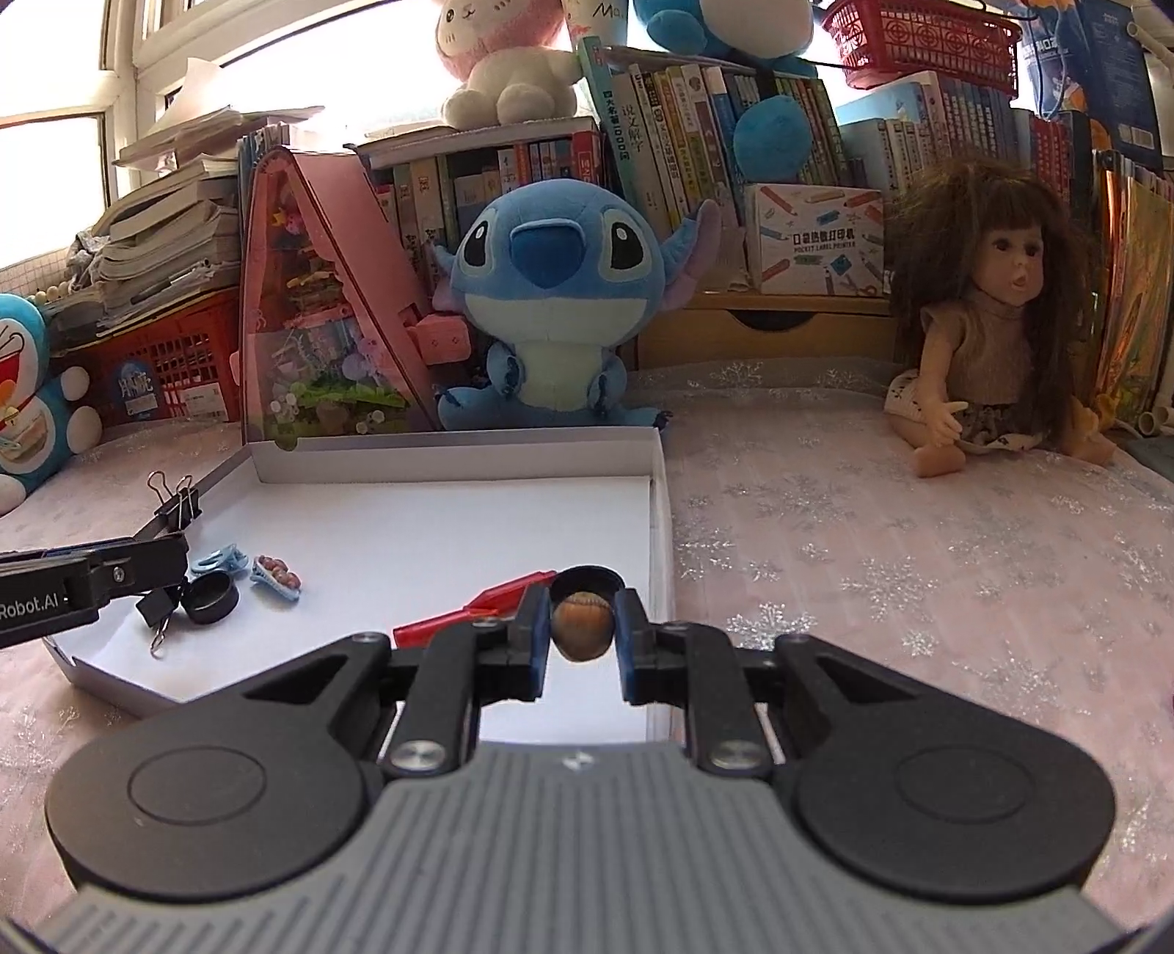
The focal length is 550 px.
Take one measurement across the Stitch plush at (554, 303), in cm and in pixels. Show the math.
Real span ≈ 19.2 cm
Edges: (434, 306), (687, 301)
Apparent span = sqrt((687 - 434)^2 + (306 - 301)^2) = 253 px
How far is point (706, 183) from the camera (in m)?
0.445
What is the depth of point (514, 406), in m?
0.366
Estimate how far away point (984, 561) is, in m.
0.229
